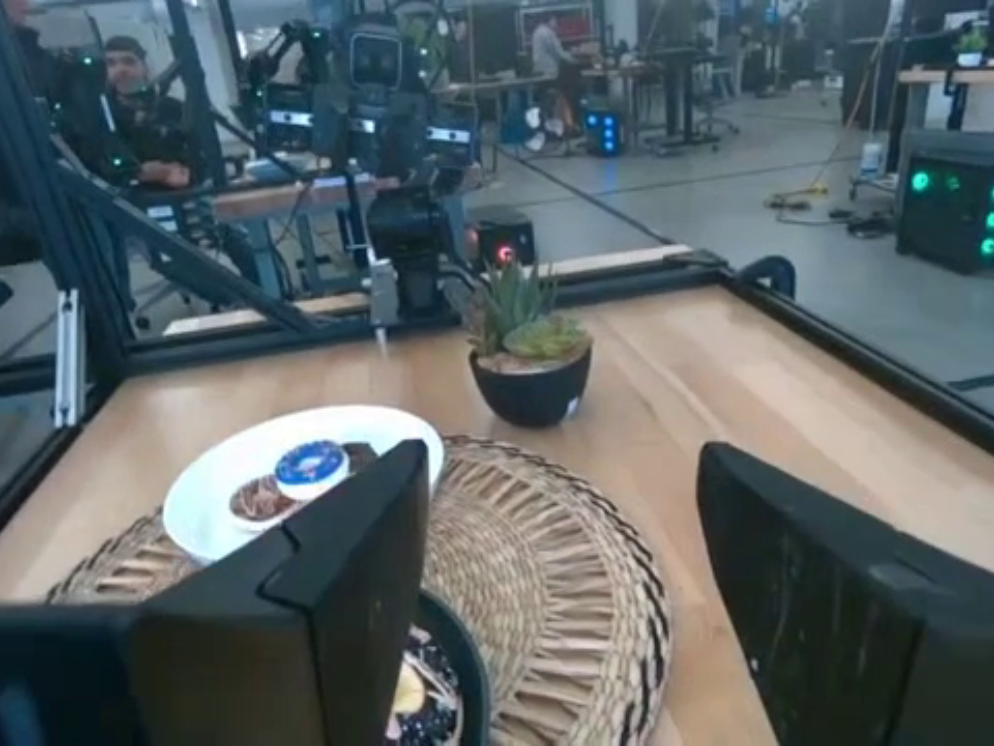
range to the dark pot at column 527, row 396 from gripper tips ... 430 mm
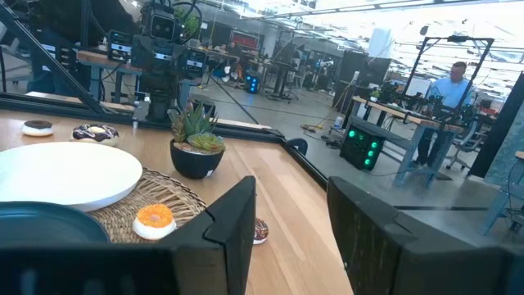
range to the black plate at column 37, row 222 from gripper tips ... 299 mm
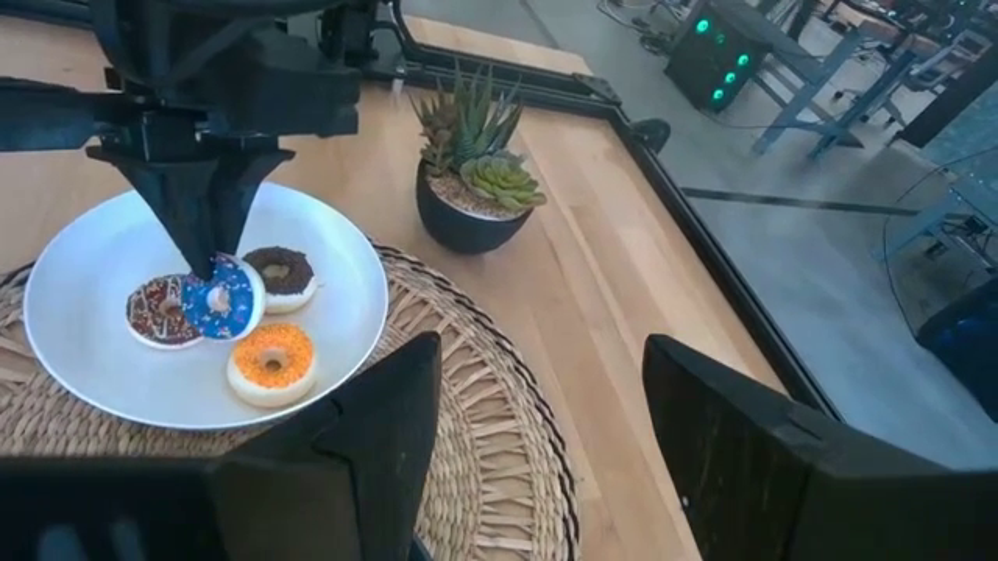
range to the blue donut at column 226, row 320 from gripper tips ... 233 mm
